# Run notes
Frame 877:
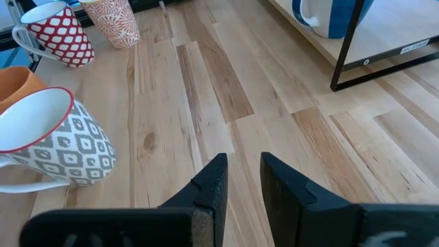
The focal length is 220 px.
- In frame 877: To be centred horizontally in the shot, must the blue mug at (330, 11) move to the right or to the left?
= left
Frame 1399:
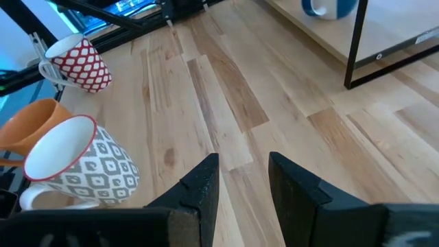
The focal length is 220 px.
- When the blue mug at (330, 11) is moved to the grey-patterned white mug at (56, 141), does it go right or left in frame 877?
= left
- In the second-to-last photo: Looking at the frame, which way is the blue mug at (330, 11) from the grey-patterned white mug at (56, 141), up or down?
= up
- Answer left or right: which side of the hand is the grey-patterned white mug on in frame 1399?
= left
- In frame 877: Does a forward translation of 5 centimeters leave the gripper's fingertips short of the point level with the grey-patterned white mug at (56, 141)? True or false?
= True.
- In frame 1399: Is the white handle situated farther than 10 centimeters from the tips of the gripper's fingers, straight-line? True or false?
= True.
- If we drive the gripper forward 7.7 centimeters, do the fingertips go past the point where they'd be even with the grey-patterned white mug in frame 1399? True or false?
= False.
